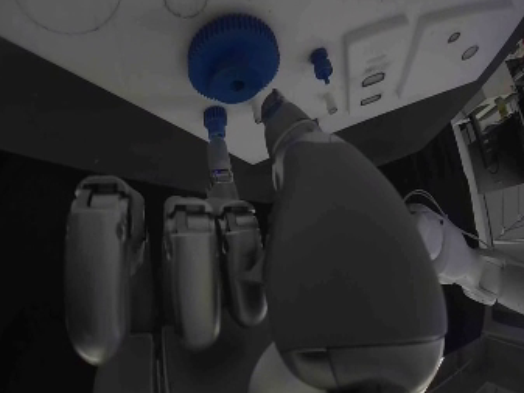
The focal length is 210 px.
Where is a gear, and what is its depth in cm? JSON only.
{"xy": [234, 56], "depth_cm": 11.1}
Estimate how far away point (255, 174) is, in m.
0.402
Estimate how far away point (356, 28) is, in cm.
12.9
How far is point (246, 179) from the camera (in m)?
0.413
